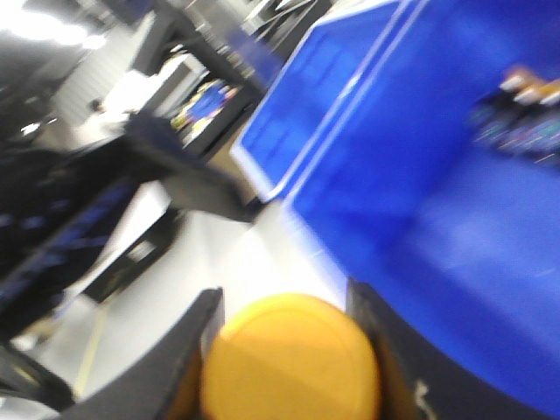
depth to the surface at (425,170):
21.6in.
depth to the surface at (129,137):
8.3in.
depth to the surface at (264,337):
3.6in.
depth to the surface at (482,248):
17.9in.
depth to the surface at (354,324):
3.7in.
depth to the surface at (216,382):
3.4in.
